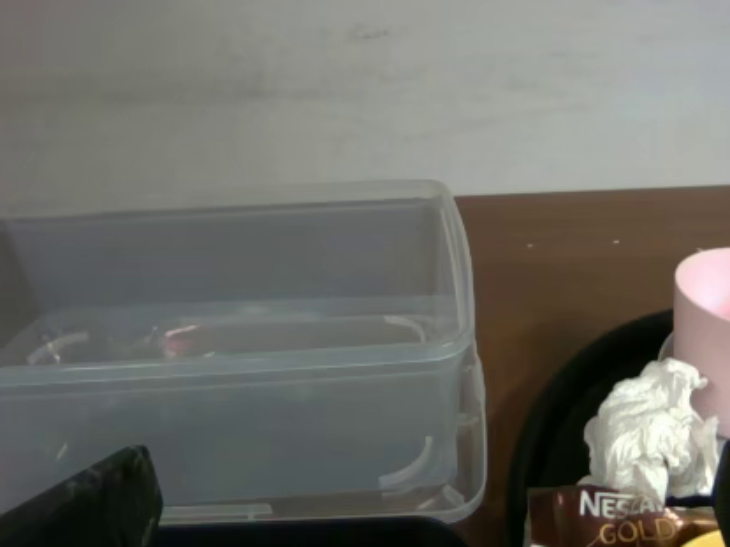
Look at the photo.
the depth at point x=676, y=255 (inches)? 18.3 in
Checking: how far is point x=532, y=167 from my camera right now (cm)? 60.0 cm
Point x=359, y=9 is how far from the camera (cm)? 53.6 cm
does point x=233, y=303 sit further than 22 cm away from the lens Yes
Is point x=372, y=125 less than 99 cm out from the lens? Yes
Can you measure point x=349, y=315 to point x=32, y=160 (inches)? 16.6 in
